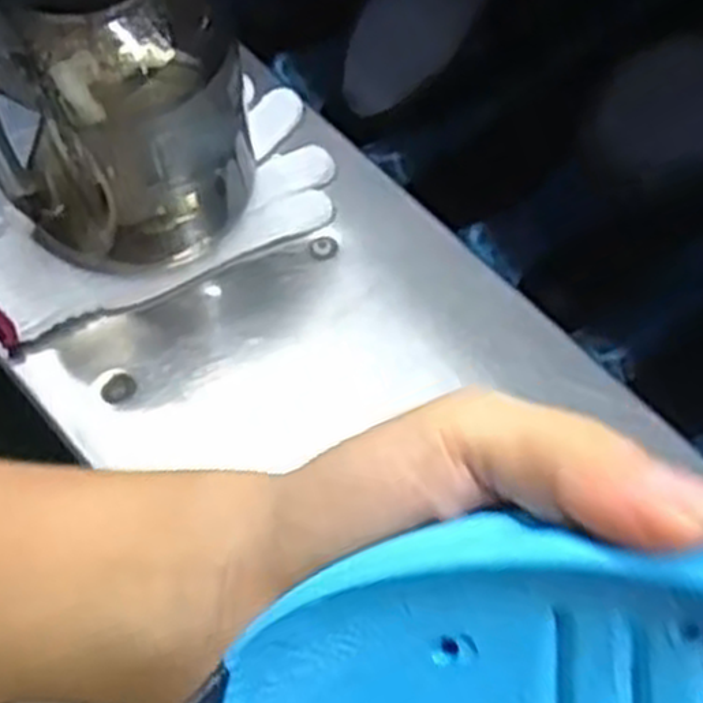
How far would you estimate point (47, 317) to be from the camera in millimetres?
596

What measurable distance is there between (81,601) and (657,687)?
119 millimetres

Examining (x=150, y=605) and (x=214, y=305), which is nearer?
(x=150, y=605)

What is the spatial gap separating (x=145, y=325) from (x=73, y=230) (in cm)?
6.8

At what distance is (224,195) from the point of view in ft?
2.131

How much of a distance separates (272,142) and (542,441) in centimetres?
49.2

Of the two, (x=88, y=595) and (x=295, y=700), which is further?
(x=88, y=595)

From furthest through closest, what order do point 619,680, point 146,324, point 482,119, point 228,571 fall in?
point 482,119
point 146,324
point 228,571
point 619,680

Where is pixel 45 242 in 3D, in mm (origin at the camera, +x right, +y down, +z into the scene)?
(-168, -61, 610)

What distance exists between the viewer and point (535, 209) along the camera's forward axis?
2.343ft

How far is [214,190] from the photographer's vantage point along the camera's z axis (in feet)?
2.123

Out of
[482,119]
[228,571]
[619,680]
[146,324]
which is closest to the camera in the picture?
[619,680]

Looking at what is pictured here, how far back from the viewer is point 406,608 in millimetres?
193

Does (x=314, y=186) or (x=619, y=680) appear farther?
(x=314, y=186)

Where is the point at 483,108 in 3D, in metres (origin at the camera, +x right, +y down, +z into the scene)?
(0.088, -0.160, 0.713)

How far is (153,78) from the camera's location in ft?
1.865

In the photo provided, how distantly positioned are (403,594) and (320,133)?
1.659 feet

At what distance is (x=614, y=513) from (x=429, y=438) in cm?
4.0

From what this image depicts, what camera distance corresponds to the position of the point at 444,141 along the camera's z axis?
0.712 m

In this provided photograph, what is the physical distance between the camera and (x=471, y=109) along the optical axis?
2.334 feet

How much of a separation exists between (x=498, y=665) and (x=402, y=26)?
23.39 inches

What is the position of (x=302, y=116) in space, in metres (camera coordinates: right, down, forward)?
(-0.029, -0.144, 0.666)

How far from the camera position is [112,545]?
0.777 feet
